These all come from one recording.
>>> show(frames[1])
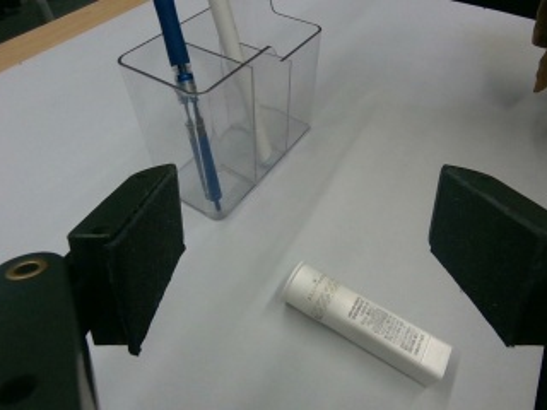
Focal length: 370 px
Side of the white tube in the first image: right.
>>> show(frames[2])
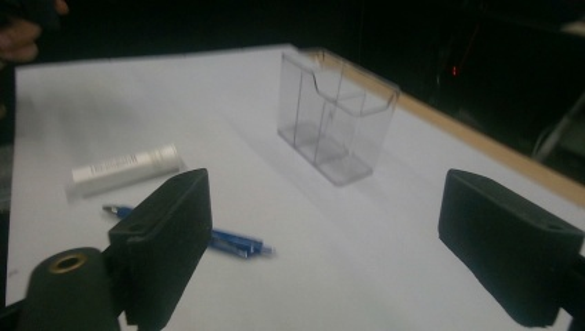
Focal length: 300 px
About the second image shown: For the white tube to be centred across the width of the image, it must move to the right.
